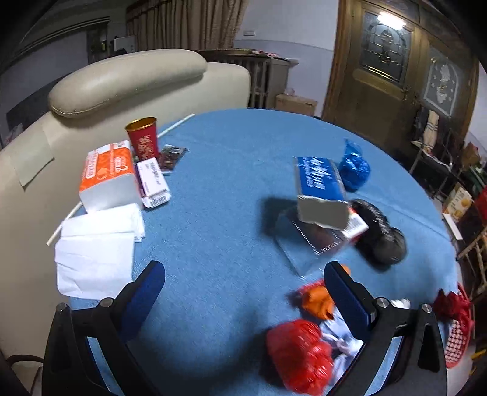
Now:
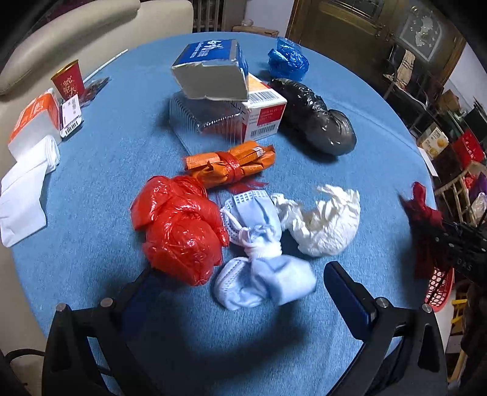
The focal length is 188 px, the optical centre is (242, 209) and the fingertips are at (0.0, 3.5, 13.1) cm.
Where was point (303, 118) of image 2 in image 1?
[375, 240]
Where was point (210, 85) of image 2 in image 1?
[323, 216]
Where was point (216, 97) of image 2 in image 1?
[324, 225]
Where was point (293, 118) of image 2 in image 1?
[366, 238]
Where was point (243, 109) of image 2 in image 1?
[341, 236]
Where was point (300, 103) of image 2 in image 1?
[374, 227]
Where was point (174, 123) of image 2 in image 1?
[278, 234]
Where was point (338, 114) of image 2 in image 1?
[398, 234]
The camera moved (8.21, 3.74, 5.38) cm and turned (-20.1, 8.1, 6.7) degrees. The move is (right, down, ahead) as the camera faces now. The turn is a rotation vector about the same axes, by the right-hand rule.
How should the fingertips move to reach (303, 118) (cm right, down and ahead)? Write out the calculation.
Match in image 1: (375, 240)
Lens distortion: too large to triangulate
Depth by eye ≈ 16.3 cm
Right of the camera ≈ 6.1 cm
Down from the camera ≈ -9.0 cm
From the fingertips = (right, down, depth) - fingertips = (6.1, -9.0, 16.3) - (0.0, 3.5, 13.1) = (6.1, -12.5, 3.2) cm
Between the fingers? no
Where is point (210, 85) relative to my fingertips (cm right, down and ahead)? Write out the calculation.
Match in image 1: (323, 216)
Lens distortion: too large to triangulate
Depth by eye ≈ 12.9 cm
Right of the camera ≈ -2.7 cm
Down from the camera ≈ -10.2 cm
From the fingertips = (right, down, depth) - fingertips = (-2.7, -10.2, 12.9) - (0.0, 3.5, 13.1) = (-2.7, -13.7, -0.2) cm
Between the fingers? no
